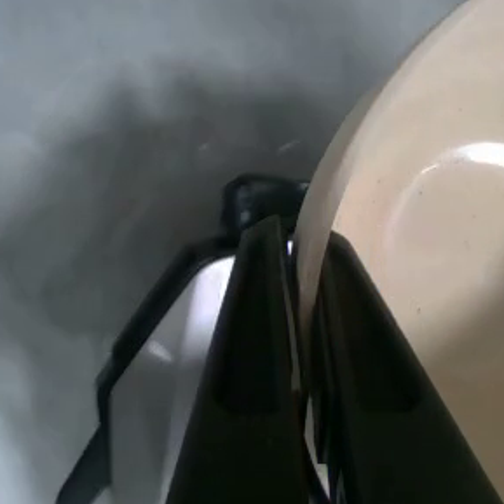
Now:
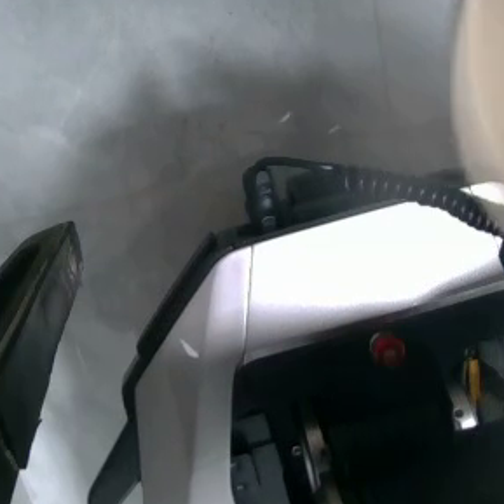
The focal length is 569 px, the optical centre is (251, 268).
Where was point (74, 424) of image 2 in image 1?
[30, 430]
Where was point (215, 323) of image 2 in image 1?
[193, 329]
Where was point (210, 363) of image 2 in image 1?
[184, 369]
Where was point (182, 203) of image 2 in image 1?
[150, 211]
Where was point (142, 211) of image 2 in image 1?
[110, 218]
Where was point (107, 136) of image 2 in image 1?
[78, 143]
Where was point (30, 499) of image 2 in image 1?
out of view
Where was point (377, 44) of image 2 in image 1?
[342, 68]
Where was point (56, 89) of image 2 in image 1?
[29, 94]
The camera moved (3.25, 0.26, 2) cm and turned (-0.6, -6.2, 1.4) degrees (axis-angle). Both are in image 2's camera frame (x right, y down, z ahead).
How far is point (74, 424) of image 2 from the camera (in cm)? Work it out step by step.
Match in image 1: (30, 430)
Lens distortion: small
Corrected for the turn = (30, 430) rotated by (0.6, 6.2, -1.4) degrees = (103, 423)
Disparity in x = 103 - 74 = 29 px
Pixels from centre = 103 - 251 = -148 px
Depth = (focal length * move right - pixels from centre * move ahead) / disparity = (569 * 3.25 - (-148) * 2) / 29 = (1849.25 - (-296)) / 29 = 2145.25 / 29 = 74.0 cm
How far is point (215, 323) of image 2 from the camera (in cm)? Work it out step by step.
Match in image 1: (193, 329)
Lens distortion: small
Corrected for the turn = (193, 329) rotated by (0.6, 6.2, -1.4) degrees = (256, 323)
Disparity in x = 256 - 215 = 41 px
Pixels from centre = 256 - 251 = 5 px
Depth = (focal length * move right - pixels from centre * move ahead) / disparity = (569 * 3.25 - 5 * 2) / 41 = (1849.25 - 10) / 41 = 1839.25 / 41 = 44.9 cm
